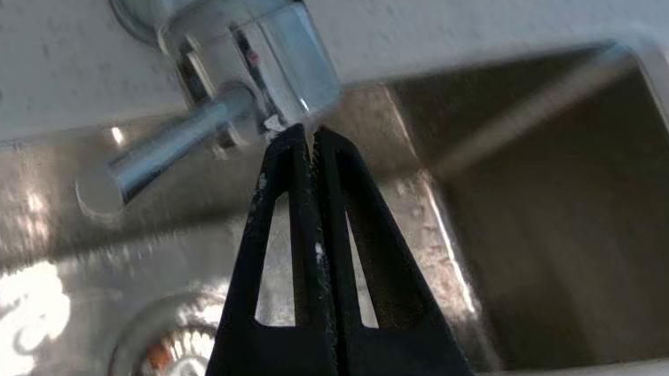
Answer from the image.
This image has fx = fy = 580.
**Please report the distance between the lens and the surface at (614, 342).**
39.1 centimetres from the camera.

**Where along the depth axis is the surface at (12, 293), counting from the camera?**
The camera is 38.8 centimetres from the surface at (12, 293).

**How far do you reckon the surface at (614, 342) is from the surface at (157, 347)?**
I get 30.8 centimetres.

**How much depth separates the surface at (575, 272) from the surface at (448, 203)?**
Depth difference is 8.3 centimetres.

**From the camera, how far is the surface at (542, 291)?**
42.6 centimetres or so.

